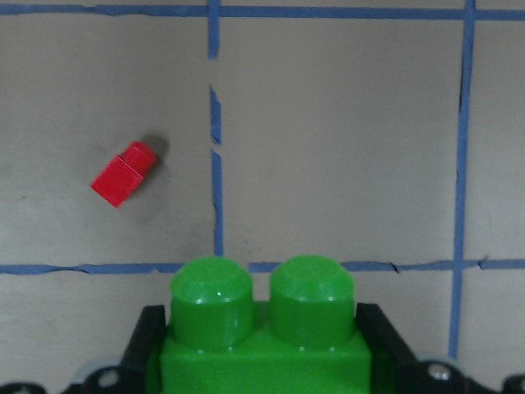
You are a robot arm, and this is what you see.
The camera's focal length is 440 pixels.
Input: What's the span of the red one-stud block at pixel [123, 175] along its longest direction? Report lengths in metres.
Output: It comes to about 0.060 metres.
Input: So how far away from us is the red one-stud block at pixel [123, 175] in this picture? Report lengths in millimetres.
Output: 382 millimetres.
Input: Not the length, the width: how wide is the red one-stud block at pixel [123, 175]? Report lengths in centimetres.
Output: 3.1 centimetres or so.
